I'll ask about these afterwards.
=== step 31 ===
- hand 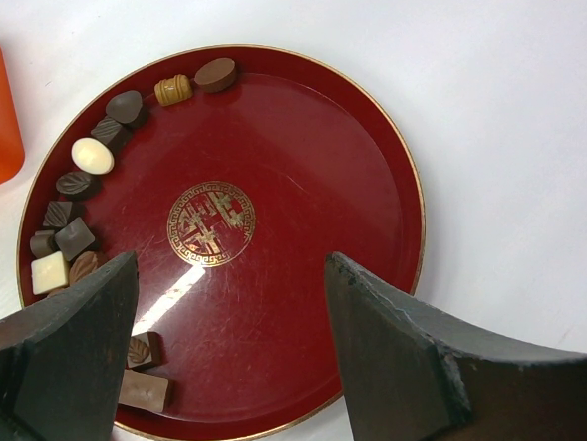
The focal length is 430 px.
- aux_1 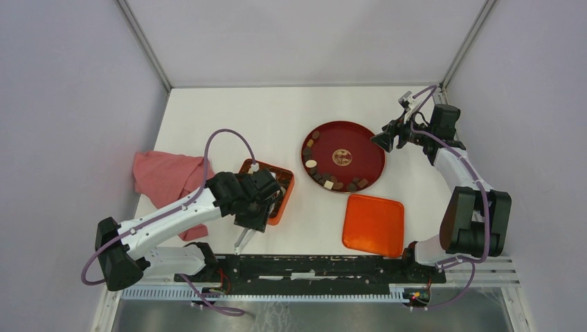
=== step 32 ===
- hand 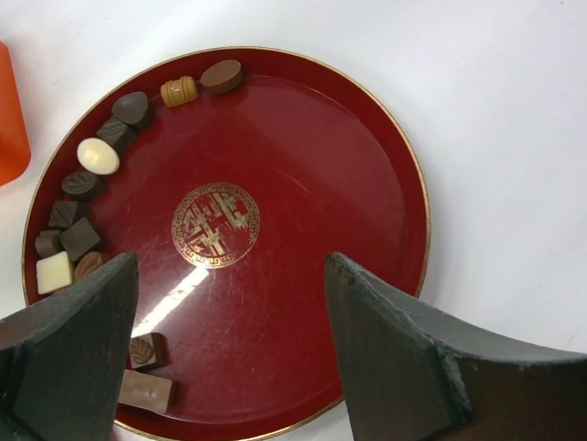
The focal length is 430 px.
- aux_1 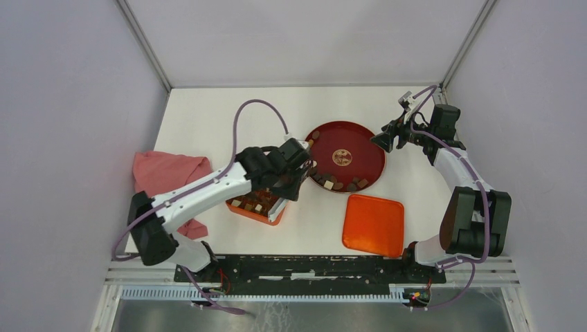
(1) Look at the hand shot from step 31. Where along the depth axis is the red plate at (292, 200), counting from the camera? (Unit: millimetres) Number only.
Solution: 323
